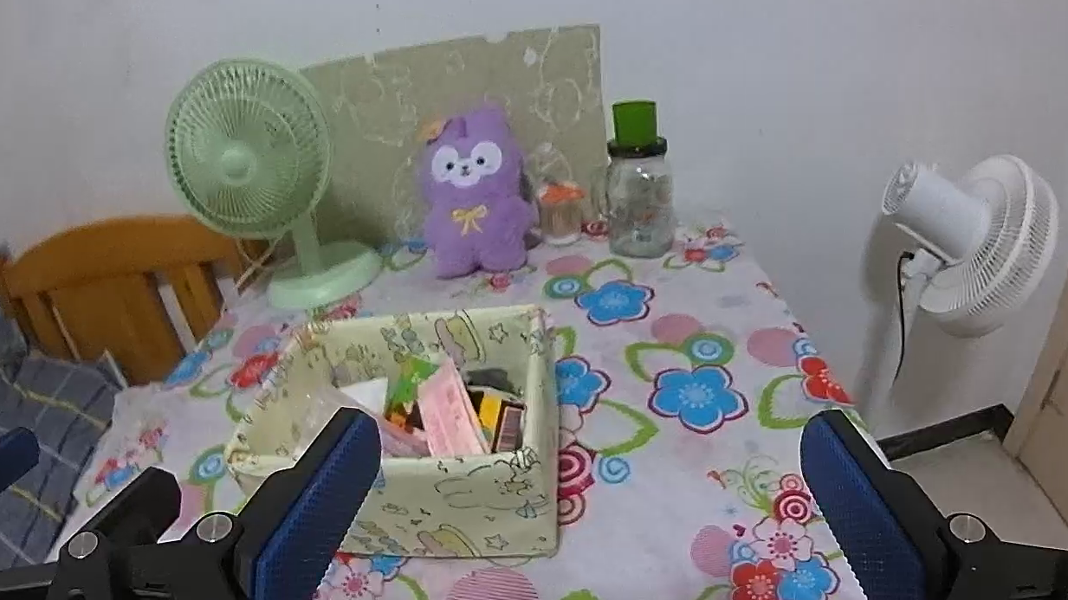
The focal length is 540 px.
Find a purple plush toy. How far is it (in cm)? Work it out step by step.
Location: (470, 196)
Edges: (426, 202), (523, 183)
Apparent span = sqrt((523 - 426)**2 + (202 - 183)**2) = 99 px
True span ~ 12.5 cm
Distance = focal length * true span / apparent span = 540 * 12.5 / 99 = 68.2 cm
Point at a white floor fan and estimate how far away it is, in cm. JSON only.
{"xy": [965, 242], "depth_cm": 62.3}
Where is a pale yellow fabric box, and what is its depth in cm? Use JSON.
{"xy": [462, 504], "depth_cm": 26.5}
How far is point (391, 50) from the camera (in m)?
0.658
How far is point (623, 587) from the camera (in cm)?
27.5
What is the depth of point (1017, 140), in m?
0.765
